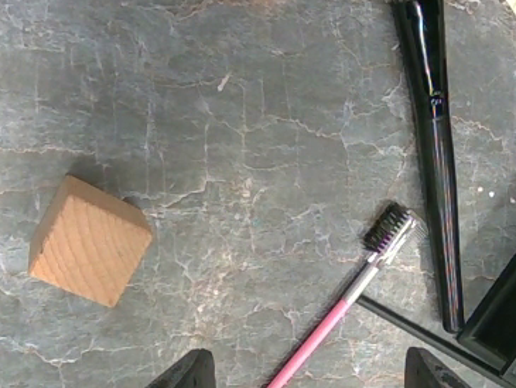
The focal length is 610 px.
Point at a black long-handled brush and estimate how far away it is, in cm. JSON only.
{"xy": [430, 139], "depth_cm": 25.1}
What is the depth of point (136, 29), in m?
0.206
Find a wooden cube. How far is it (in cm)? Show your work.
Location: (88, 238)
Edge pixels: (40, 220), (137, 268)
Size in the image = √((137 − 40)² + (268 − 220)²) = 108 px
Real size ≈ 3.4 cm
Distance from the camera = focal length × real size / size in the image = 610 × 3.4 / 108 = 19.2 cm
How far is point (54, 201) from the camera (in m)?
0.197
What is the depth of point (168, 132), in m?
0.222
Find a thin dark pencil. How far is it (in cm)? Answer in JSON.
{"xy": [414, 330], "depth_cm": 29.8}
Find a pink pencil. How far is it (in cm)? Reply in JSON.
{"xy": [314, 333], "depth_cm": 27.4}
